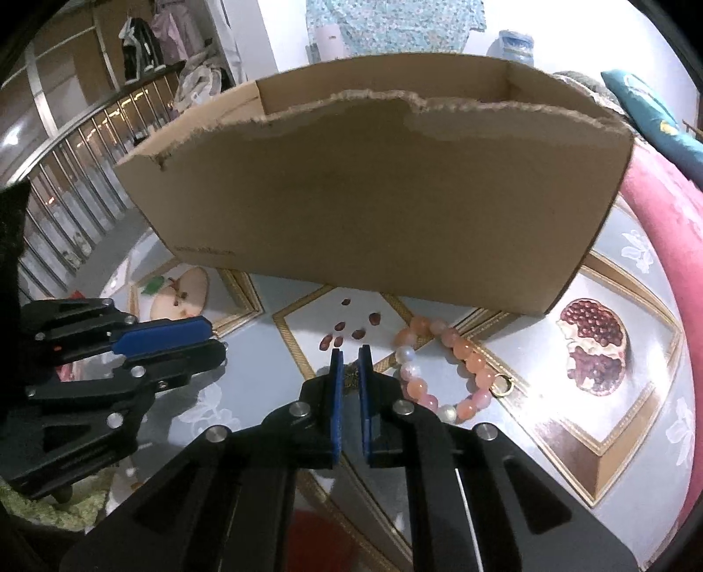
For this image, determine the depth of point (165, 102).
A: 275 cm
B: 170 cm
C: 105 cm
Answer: B
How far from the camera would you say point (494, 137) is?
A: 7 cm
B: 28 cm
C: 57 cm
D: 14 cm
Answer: A
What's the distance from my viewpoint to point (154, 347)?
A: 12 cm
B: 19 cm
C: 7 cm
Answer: A
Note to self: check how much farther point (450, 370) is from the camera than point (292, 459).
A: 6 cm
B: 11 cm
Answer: A
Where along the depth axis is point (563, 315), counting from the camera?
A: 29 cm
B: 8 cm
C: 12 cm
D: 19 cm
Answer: C
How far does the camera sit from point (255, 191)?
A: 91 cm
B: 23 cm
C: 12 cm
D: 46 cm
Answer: C
